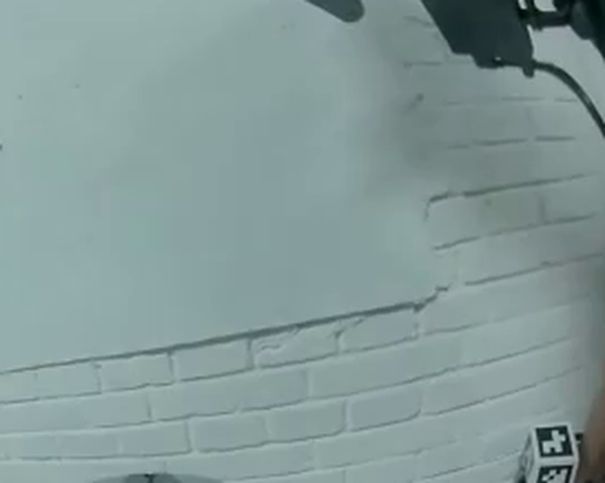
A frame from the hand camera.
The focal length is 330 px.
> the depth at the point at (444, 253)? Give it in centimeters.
Roughly 51.2 centimeters.
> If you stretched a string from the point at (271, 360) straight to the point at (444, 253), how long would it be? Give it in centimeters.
Roughly 29.0 centimeters.
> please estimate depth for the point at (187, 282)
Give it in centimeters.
Roughly 42.6 centimeters.
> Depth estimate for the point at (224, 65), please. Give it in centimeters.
Roughly 43.7 centimeters.
